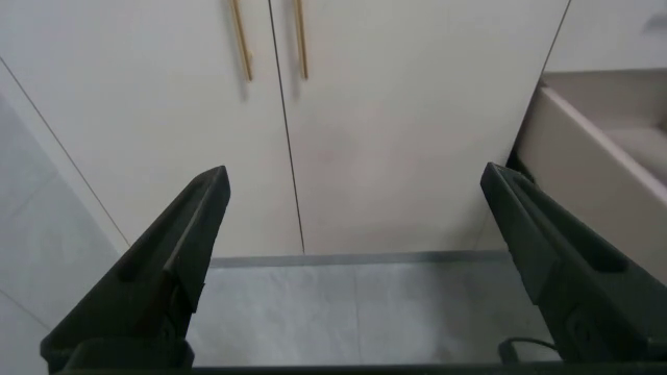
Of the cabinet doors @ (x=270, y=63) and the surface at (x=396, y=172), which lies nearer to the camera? the cabinet doors @ (x=270, y=63)
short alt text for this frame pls Gripper facing closed white cabinet doors
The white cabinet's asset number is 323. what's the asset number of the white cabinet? Asset number 323
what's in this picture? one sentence Two black gripper fingers are in front of white cabinet doors with thin gold-coloured handles, above a grey floor, with an open drawer-like compartment on the right.
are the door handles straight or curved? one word Straight
